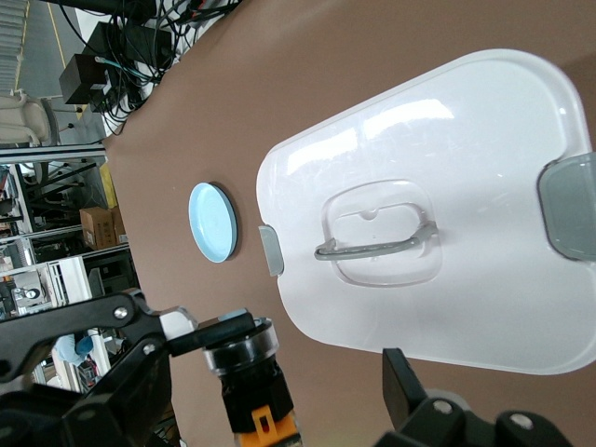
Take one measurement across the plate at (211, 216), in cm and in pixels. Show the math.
Actual size: about 18.4 cm
Edge pixels: (206, 183), (219, 262)
Size in the image = sqrt((219 - 206)^2 + (262 - 183)^2) = 80 px
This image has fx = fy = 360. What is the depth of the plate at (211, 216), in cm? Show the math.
Distance = focal length * actual size / size in the image = 360 * 18.4 / 80 = 82.8 cm
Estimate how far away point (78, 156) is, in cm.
129.6
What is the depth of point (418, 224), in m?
0.30
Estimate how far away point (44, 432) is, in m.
0.10
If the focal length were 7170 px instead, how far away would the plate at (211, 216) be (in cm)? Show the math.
Distance = focal length * actual size / size in the image = 7170 * 18.4 / 80 = 1649.1 cm
